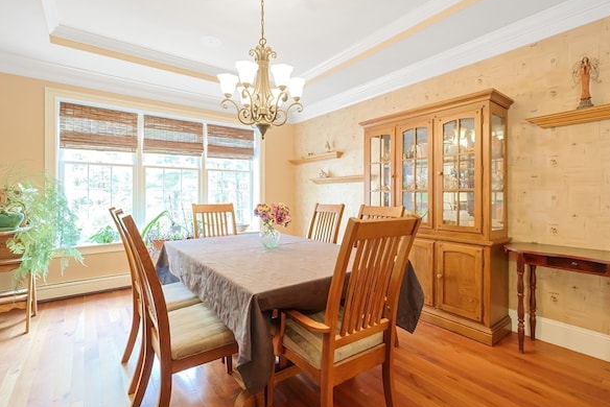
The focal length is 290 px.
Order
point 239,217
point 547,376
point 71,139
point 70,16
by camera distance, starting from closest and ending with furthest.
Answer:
1. point 547,376
2. point 70,16
3. point 71,139
4. point 239,217

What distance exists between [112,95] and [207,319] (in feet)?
10.8

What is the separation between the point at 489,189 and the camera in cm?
238

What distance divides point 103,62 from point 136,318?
2.69 meters

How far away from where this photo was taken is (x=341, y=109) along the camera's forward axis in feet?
13.8

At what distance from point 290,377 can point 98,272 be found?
293 centimetres

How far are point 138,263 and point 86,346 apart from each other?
1.47 m

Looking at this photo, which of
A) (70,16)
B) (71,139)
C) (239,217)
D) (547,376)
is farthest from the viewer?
(239,217)

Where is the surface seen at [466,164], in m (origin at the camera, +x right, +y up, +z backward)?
(1.39, 0.34, -2.54)

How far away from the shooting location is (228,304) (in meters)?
1.42

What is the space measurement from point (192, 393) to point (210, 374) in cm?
21

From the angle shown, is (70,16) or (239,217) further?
(239,217)

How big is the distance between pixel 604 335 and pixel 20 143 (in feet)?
17.8

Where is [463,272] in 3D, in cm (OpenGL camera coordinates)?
(134, -59, -251)

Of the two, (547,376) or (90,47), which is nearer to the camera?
(547,376)

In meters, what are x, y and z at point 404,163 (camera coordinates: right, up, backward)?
(1.01, 0.41, -2.98)

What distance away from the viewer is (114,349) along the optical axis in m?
2.21

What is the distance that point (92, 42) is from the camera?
2.79 m

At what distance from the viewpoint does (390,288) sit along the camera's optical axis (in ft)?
4.83

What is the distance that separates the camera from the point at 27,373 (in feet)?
6.25

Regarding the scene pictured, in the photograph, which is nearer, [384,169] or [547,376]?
[547,376]

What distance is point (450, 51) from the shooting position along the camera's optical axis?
112 inches

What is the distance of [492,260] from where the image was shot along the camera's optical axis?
94.1 inches
